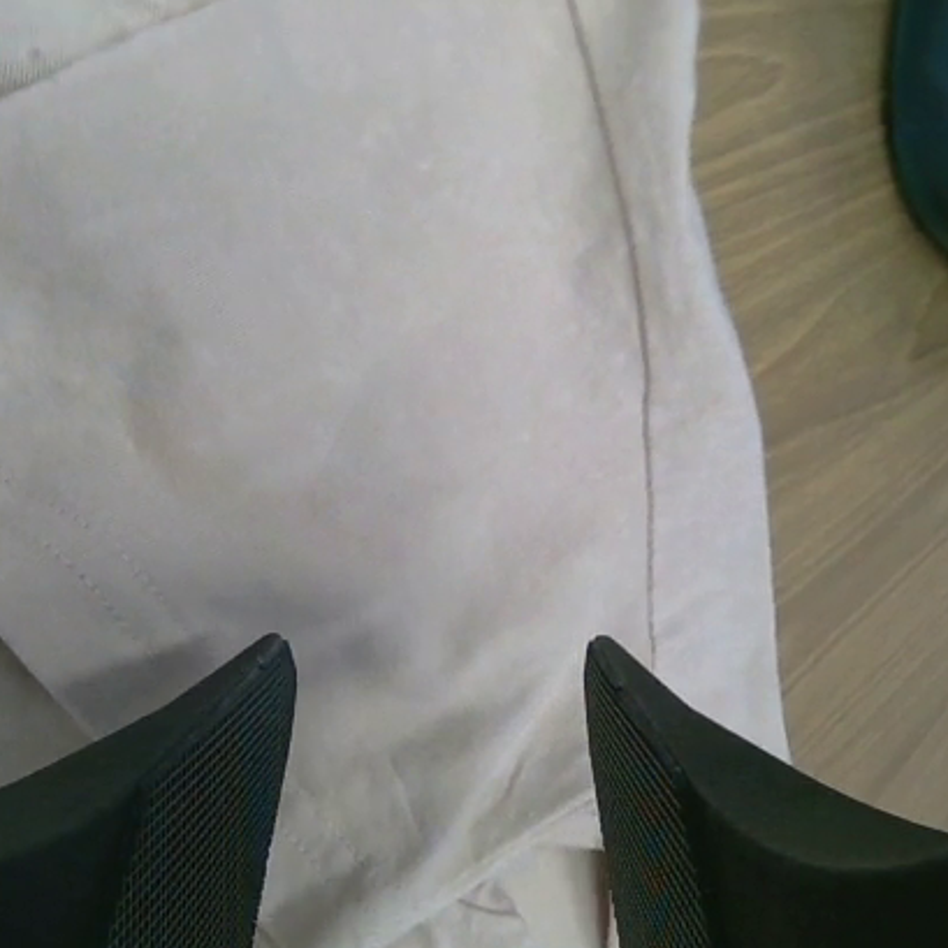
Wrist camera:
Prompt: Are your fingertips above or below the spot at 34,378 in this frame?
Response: below

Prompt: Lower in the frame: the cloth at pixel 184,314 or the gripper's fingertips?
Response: the gripper's fingertips

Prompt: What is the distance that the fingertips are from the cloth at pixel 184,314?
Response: roughly 78 mm

